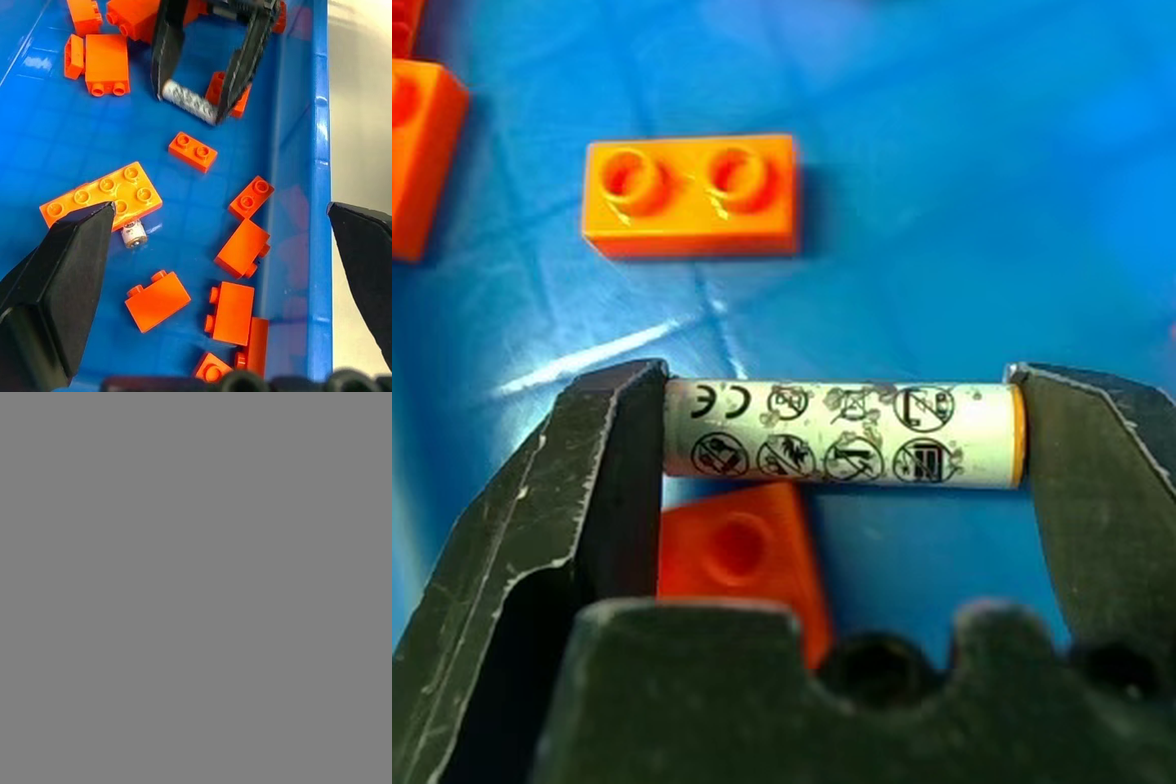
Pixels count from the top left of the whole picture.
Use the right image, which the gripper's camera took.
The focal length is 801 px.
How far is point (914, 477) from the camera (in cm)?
11.1
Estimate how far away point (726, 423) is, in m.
0.112
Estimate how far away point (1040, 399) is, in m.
0.107
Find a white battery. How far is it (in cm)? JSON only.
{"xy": [841, 433], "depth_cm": 11.0}
